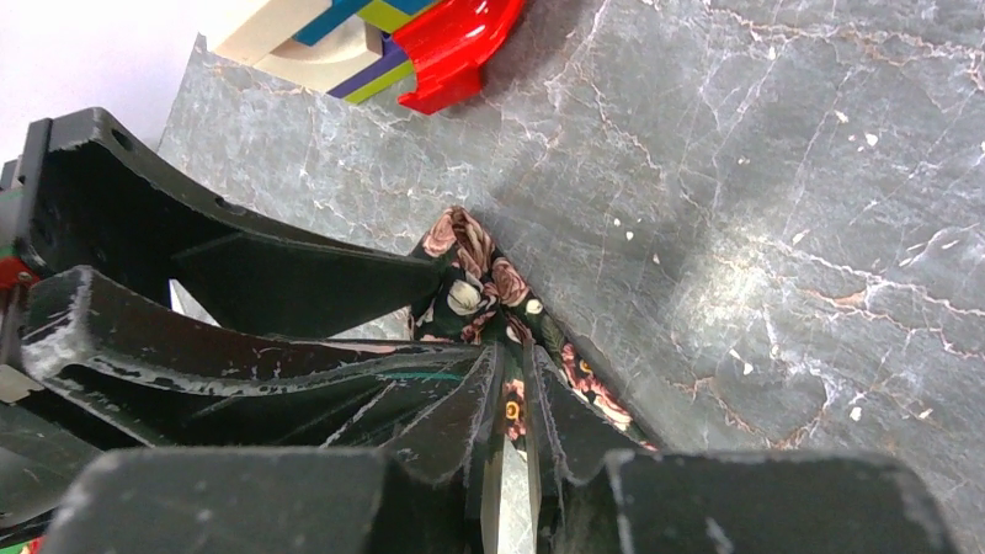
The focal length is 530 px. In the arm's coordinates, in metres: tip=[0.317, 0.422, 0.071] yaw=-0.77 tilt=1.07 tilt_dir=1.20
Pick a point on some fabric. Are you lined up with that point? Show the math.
Fabric: at (484, 308)
Going straight down, the gripper lands at: (608, 349)
Offset right in the picture ≈ -0.049 m
Offset up in the picture ≈ 0.016 m
Picture right, in the arm's axes = (cos(yaw), sin(yaw)) = (cos(-0.77), sin(-0.77)) = (0.718, -0.696)
Picture up, in the arm's axes = (-sin(yaw), cos(yaw)) = (0.696, 0.718)
Move = offset right * picture right + offset up * picture up = -0.049 * (0.718, -0.696) + 0.016 * (0.696, 0.718) = (-0.024, 0.046) m
New position = tip + move = (0.317, 0.422) + (-0.024, 0.046) = (0.293, 0.468) m
Length of the move = sqrt((-0.024)^2 + 0.046^2) = 0.052 m
Lined up (within 0.02 m)? 0.052 >= 0.02, so no
